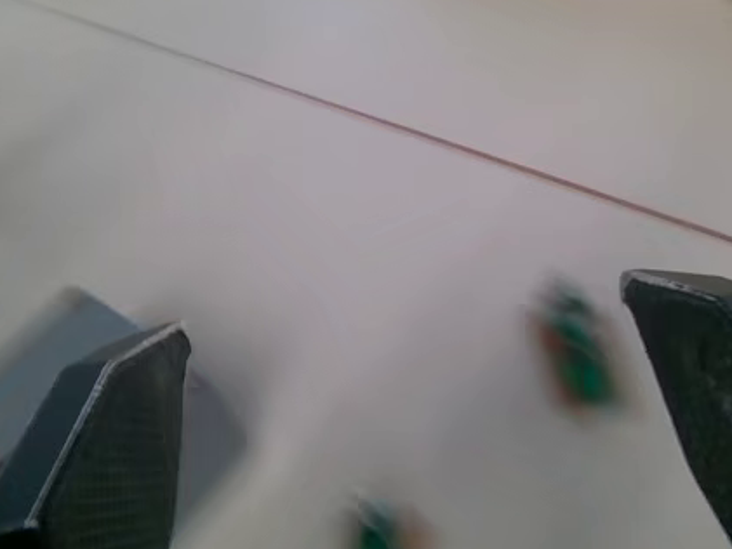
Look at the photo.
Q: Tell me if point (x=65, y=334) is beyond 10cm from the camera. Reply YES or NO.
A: YES
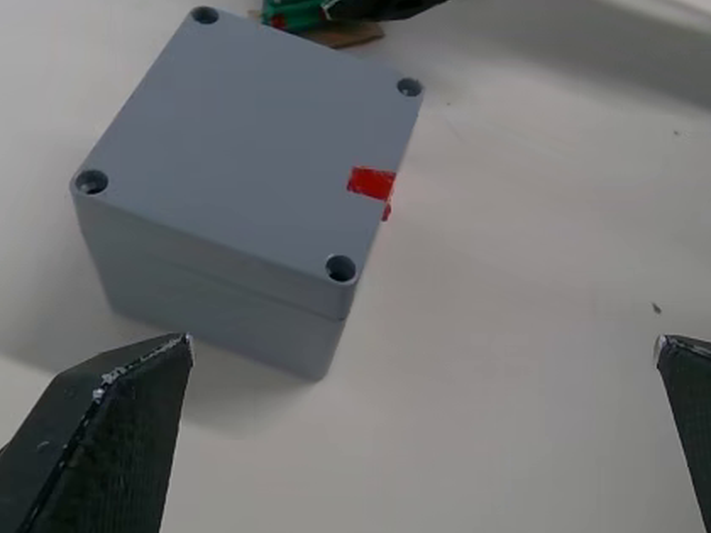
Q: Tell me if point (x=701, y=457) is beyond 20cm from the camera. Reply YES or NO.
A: NO
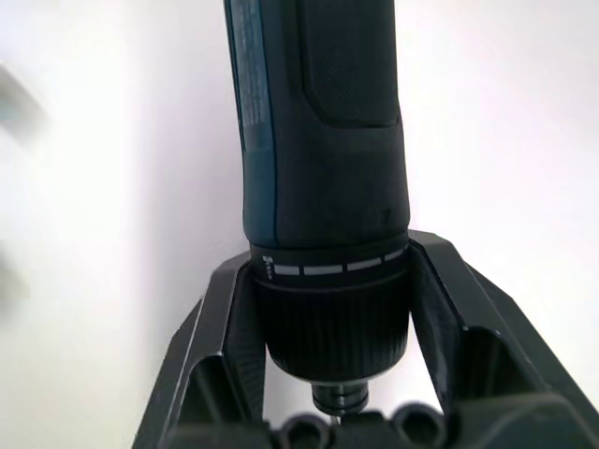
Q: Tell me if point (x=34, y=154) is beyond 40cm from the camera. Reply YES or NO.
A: NO
